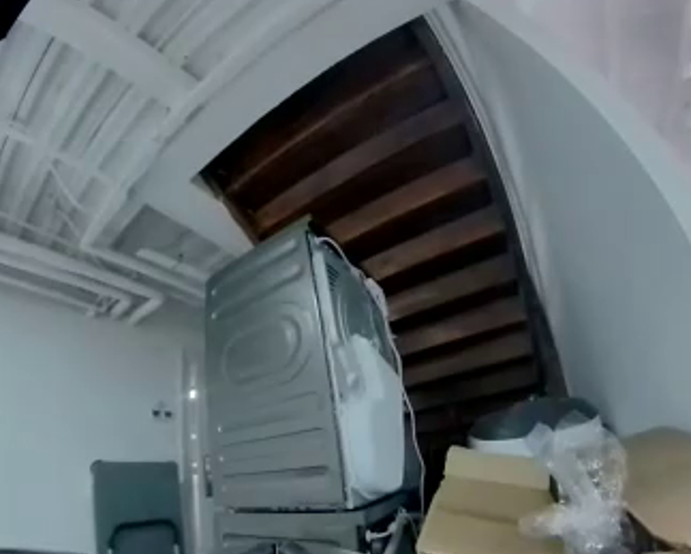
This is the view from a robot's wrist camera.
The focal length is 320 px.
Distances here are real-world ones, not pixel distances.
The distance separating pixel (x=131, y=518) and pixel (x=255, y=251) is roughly 183.4 cm.
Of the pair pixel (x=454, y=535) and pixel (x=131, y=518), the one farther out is pixel (x=131, y=518).
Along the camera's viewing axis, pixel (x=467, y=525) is 41.6 cm out.
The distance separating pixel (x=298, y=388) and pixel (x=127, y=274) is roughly 180.9 cm.
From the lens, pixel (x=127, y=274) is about 195.1 cm away.
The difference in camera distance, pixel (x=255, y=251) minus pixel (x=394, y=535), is 47.4 cm.
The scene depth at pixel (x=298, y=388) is 80.8 cm.
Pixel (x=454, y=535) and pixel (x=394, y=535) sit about 35.0 cm from each other.
